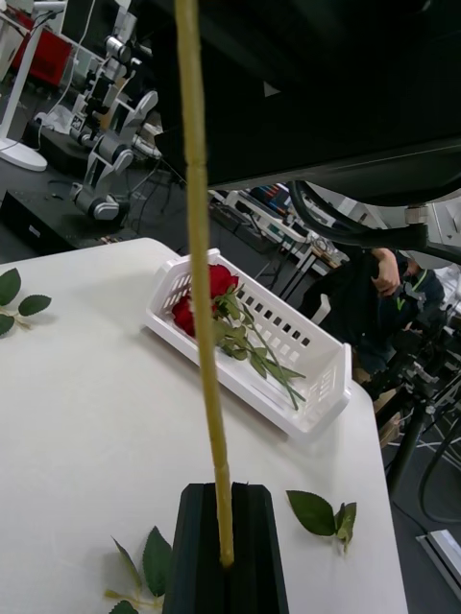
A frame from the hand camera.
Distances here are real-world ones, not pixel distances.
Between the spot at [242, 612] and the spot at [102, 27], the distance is 3523 mm.
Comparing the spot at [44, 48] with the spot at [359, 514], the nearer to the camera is the spot at [359, 514].
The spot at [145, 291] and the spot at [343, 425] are 482 mm apart.
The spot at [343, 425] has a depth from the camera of 755 mm.
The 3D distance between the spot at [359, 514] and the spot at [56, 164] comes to 3732 mm.
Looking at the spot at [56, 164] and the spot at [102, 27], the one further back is the spot at [56, 164].
